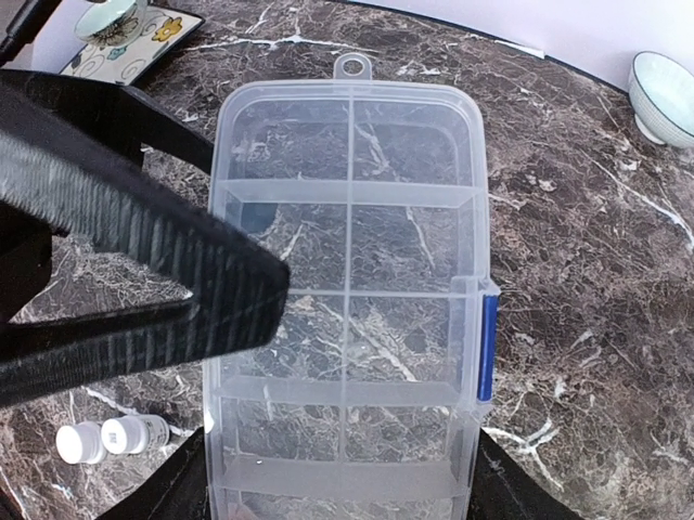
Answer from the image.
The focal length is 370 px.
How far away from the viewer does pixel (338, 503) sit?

74 mm

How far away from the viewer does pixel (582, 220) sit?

262 mm

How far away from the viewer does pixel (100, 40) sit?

367 mm

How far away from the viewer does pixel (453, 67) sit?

329 mm

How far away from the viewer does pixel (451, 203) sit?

86 mm

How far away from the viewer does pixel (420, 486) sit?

76 mm

